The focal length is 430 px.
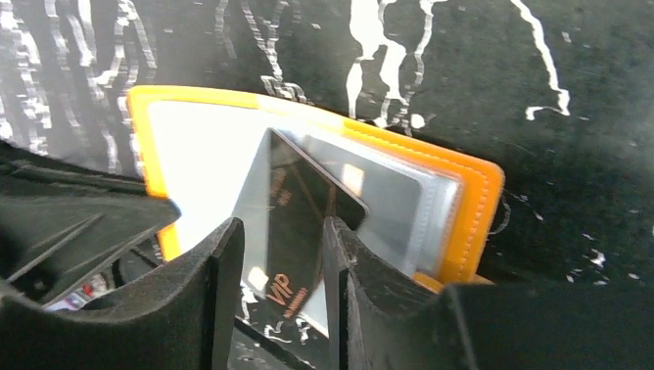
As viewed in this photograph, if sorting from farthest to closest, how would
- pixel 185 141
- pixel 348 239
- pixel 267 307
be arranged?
pixel 267 307 > pixel 185 141 > pixel 348 239

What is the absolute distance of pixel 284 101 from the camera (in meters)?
0.171

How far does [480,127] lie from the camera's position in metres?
0.133

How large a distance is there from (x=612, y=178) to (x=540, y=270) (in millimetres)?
36

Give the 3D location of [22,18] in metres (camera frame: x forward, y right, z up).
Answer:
(0.304, -0.232, 0.127)

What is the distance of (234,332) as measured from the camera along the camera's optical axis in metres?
0.274

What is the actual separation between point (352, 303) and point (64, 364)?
0.160 feet

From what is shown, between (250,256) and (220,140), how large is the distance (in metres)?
0.058

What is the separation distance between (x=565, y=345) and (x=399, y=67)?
12.0 centimetres

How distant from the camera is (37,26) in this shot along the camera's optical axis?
293 mm

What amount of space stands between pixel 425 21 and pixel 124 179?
0.158 m

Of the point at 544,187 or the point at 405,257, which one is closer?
the point at 544,187

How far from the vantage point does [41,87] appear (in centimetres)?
32.5

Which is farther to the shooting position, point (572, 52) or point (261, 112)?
point (261, 112)

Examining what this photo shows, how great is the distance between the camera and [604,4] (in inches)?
4.13

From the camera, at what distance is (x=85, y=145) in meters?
0.309

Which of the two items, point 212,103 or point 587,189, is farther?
point 212,103

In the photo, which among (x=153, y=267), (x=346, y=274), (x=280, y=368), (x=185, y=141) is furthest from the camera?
(x=153, y=267)

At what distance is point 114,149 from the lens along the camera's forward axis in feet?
0.927

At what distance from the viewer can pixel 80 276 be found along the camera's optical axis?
201mm

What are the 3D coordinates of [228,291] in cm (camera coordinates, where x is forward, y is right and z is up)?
(11.5, -2.7, -2.9)

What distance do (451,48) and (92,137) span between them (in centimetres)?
26.8

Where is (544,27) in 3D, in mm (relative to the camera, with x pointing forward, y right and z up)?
(114, 57, 41)
